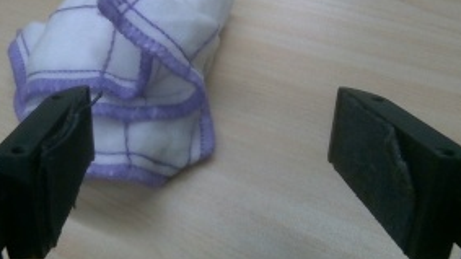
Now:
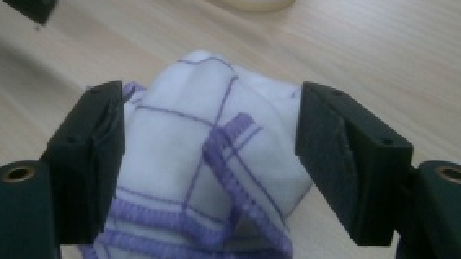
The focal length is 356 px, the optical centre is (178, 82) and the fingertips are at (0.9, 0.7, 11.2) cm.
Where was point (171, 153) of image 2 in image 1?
[85, 35]
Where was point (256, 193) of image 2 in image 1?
[154, 33]
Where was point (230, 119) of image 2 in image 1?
out of view
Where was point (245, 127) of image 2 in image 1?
out of view
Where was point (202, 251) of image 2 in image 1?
[126, 108]
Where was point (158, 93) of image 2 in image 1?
out of view
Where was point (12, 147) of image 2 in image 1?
out of view
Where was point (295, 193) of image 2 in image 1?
[195, 34]
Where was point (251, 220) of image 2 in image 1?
[154, 55]
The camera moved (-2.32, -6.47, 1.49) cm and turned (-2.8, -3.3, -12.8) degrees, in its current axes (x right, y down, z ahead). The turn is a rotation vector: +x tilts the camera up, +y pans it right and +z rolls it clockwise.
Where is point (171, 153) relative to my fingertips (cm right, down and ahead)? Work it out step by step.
Match in image 1: (85, 35)
Lens distortion: small
Without the rotation = (85, 35) rotated by (2.8, 3.3, 12.8) degrees = (120, 1)
Shift in y = 1 - 153 = -152 px
Pixels from centre = 1 - 82 = -81 px
Depth = (focal length × move down - pixels from centre × move ahead) / shift = (356 × (-6.47) - (-81) × 1.49) / (-152) = (-2303.32 - (-120.69)) / (-152) = -2182.63 / (-152) = 14.4 cm
Right of the camera = (x - centre x) × depth / focal length = (171 - 178) × 14.4 / 356 = -0.3 cm
Down from the camera = (y - centre y) × depth / focal length = (153 - 82) × 14.4 / 356 = 2.9 cm
Offset = (right, down, depth) - fingertips = (-0.3, 2.9, 14.4) - (0.9, 0.7, 11.2) = (-1.2, 2.2, 3.2) cm
Between the fingers? no
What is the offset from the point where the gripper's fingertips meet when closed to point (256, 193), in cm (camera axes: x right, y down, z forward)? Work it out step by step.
Match in image 1: (154, 33)
Lens distortion: small
Without the rotation = (154, 33) rotated by (2.8, 3.3, 12.8) degrees = (188, 13)
Shift in y = 13 - 193 = -180 px
Pixels from centre = 13 - 82 = -69 px
Depth = (focal length × move down - pixels from centre × move ahead) / shift = (356 × (-6.47) - (-69) × 1.49) / (-180) = (-2303.32 - (-102.81)) / (-180) = -2200.51 / (-180) = 12.2 cm
Right of the camera = (x - centre x) × depth / focal length = (256 - 178) × 12.2 / 356 = 2.7 cm
Down from the camera = (y - centre y) × depth / focal length = (193 - 82) × 12.2 / 356 = 3.8 cm
Offset = (right, down, depth) - fingertips = (2.7, 3.8, 12.2) - (0.9, 0.7, 11.2) = (1.8, 3.1, 1.0) cm
Between the fingers? no
